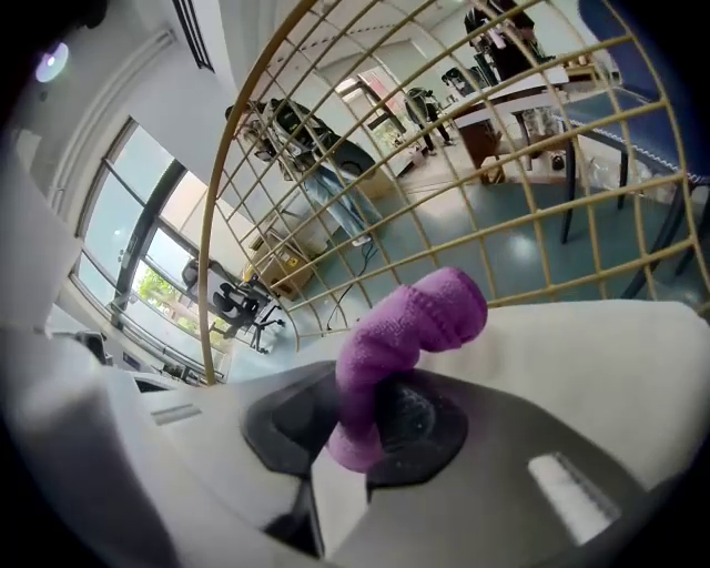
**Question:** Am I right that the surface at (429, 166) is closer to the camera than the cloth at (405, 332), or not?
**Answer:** No.

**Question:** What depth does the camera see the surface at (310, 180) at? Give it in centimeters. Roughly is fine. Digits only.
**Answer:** 106

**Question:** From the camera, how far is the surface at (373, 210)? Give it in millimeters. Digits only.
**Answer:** 1313

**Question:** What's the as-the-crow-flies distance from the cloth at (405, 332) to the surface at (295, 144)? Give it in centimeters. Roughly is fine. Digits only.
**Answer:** 121

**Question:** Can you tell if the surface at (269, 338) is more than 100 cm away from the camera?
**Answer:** Yes.

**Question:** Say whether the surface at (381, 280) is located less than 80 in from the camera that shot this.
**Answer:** Yes.

